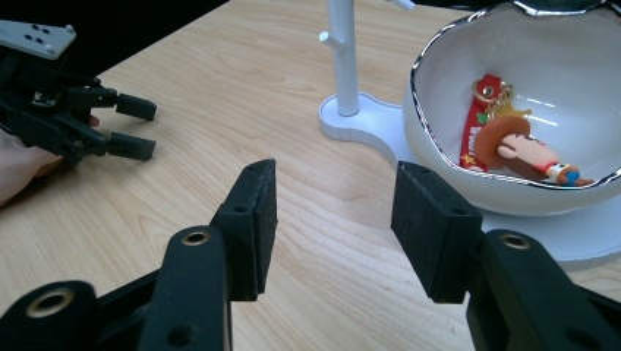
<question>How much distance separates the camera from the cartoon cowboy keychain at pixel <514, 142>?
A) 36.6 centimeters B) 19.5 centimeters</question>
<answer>B</answer>
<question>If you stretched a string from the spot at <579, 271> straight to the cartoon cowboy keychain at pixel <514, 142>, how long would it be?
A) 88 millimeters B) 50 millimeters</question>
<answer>A</answer>
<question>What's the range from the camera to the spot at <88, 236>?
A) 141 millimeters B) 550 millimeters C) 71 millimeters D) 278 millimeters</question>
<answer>D</answer>
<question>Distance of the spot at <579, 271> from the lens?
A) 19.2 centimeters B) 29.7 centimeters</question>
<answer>A</answer>
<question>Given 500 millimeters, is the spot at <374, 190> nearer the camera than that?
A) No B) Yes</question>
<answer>B</answer>
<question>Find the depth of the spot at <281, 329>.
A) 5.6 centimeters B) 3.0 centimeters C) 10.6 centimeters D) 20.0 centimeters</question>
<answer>D</answer>
